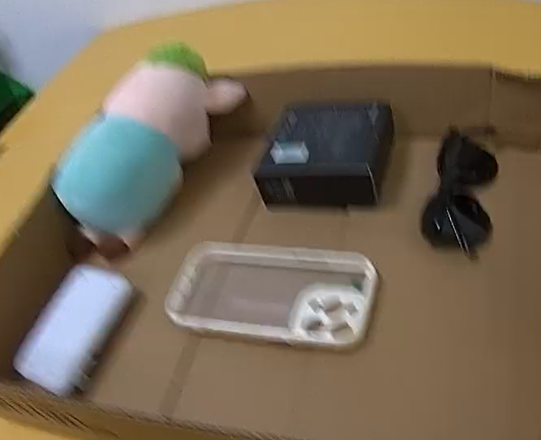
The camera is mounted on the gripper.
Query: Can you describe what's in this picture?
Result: A shallow cardboard box on a yellow surface holds a plush toy, a black box, dark sunglasses, a clear phone case with a pale rim and a small white rectangular object.
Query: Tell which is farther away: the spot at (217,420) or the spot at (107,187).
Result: the spot at (107,187)
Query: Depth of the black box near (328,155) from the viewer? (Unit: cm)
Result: 40 centimetres.
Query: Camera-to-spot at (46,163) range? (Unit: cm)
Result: That's 63 centimetres.
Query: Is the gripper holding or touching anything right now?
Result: No gripper is visible in the photo
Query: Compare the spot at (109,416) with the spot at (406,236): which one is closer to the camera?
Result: The spot at (109,416) is closest.
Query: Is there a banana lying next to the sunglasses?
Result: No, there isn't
